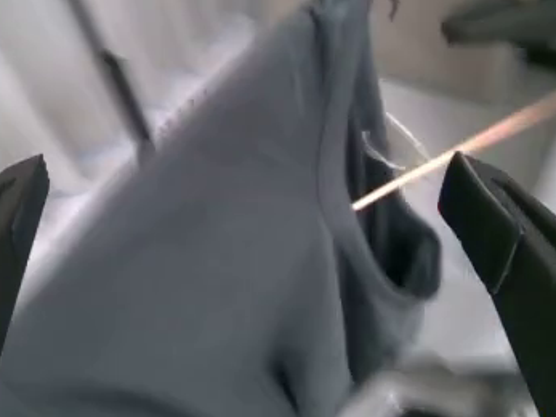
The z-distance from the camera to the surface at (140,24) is 1.55 meters.
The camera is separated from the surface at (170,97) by 1.82 meters.
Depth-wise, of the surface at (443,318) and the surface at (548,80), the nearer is the surface at (443,318).
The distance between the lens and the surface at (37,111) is 1.37 meters.
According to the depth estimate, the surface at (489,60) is 1.53 meters from the camera.
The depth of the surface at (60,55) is 1.36 meters.
